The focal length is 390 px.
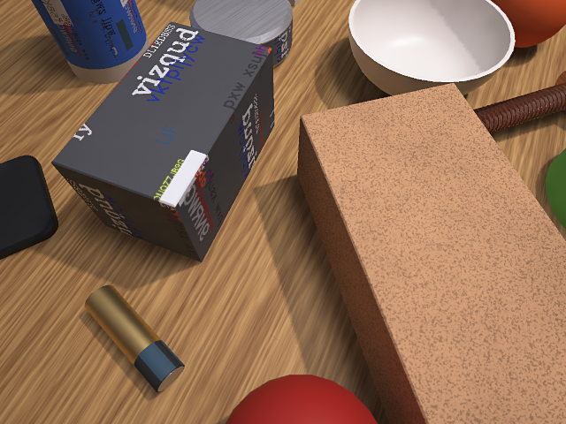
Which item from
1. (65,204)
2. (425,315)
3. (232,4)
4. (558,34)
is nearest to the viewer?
(425,315)

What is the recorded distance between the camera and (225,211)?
0.255 m

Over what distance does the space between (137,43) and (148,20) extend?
0.066 m

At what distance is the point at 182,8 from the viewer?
374 millimetres

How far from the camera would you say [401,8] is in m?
0.331

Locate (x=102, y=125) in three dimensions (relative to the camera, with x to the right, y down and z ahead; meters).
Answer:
(-0.097, -0.046, 0.208)

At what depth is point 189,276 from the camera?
0.241 meters

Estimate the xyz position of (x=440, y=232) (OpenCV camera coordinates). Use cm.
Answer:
(7.7, 1.0, 18.9)

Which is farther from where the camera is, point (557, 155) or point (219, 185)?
point (557, 155)

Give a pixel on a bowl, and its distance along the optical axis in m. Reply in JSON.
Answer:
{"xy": [429, 42], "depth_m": 0.338}

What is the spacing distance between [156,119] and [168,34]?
71 millimetres

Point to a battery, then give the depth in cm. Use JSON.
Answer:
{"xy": [134, 337], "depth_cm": 20.5}

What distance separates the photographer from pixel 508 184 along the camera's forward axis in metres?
0.202

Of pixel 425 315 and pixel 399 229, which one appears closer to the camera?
pixel 425 315

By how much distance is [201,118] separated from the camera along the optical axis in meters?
0.210

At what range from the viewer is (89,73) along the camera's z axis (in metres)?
0.315

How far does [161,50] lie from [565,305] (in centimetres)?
25.2

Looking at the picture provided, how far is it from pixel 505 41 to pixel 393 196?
18.3cm

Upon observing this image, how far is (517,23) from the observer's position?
1.008 feet
